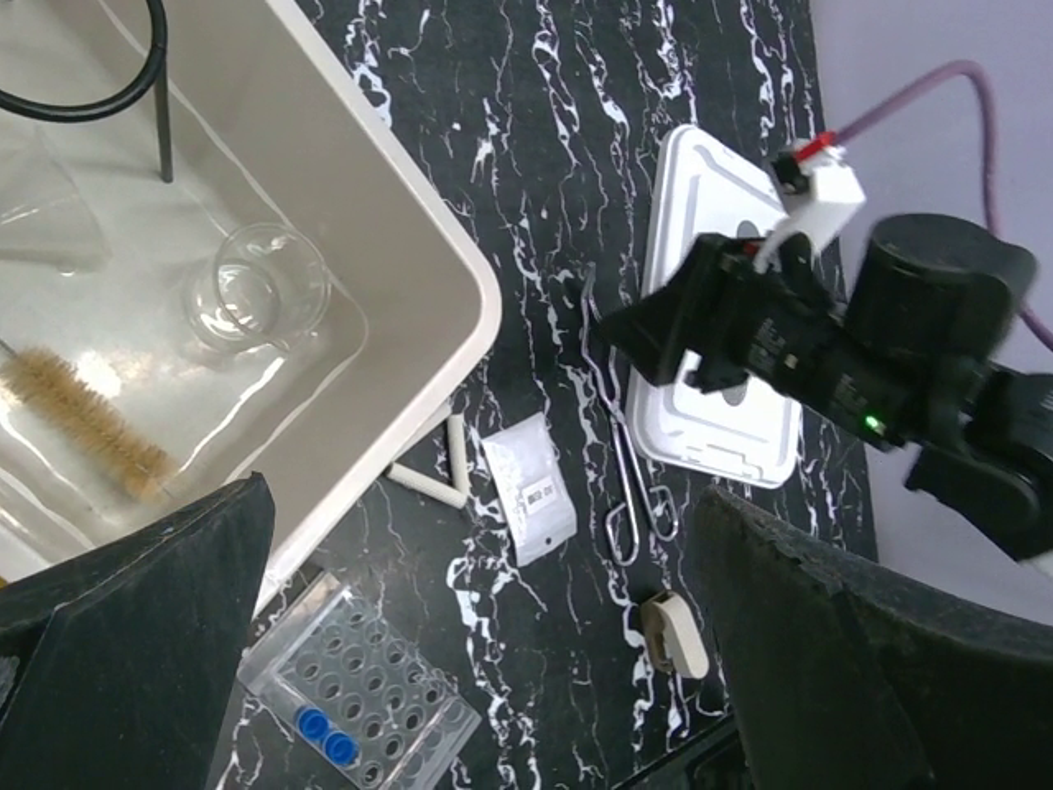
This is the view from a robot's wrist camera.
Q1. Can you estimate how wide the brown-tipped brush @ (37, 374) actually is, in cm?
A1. 2.5cm

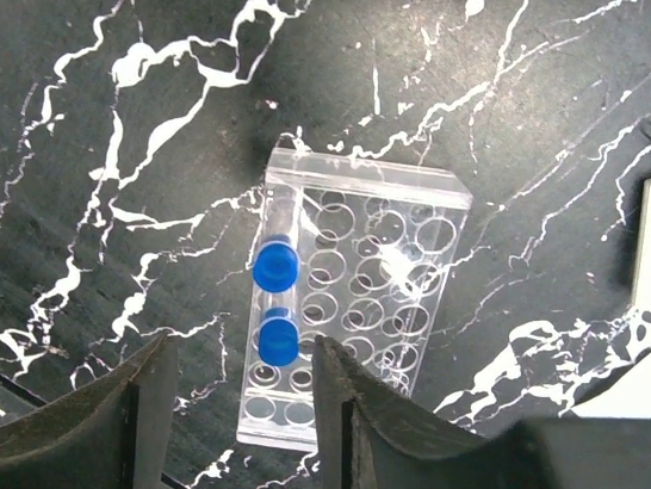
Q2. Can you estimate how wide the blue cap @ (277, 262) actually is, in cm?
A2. 1.4cm

